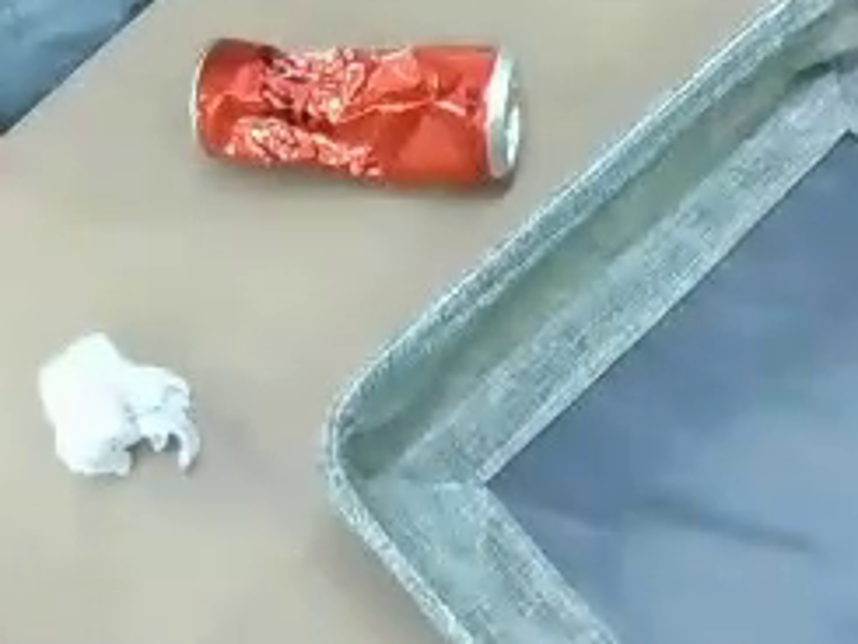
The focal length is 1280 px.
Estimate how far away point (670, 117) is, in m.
0.415
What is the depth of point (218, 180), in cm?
55.0
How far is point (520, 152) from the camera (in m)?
0.513
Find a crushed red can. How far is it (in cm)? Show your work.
Location: (372, 113)
Opposite edges: (194, 109), (519, 115)
Size in pixels = sqrt((519 - 194)**2 + (115 - 109)**2) = 325 px
Real size ~ 13.0 cm
Depth = focal length * real size / size in pixels = 1280 * 13.0 / 325 = 51.2 cm
